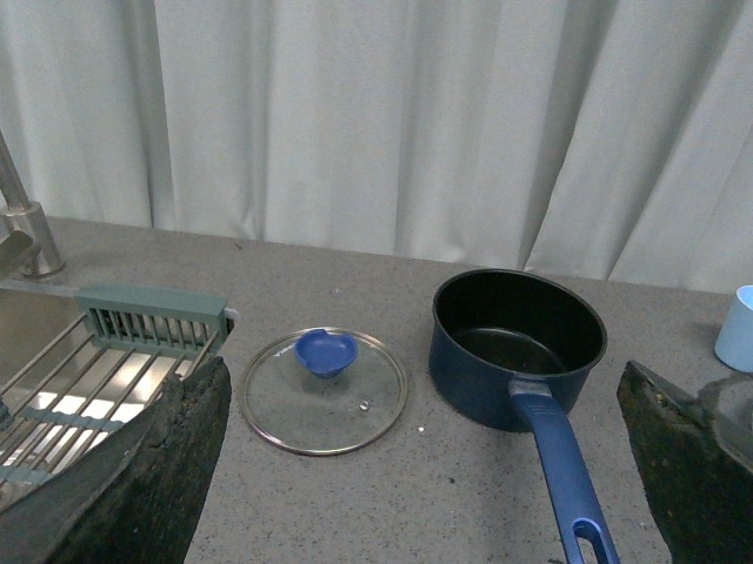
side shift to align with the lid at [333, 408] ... 51mm left.
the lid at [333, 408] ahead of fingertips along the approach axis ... 261mm.
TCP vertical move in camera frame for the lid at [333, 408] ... Down.
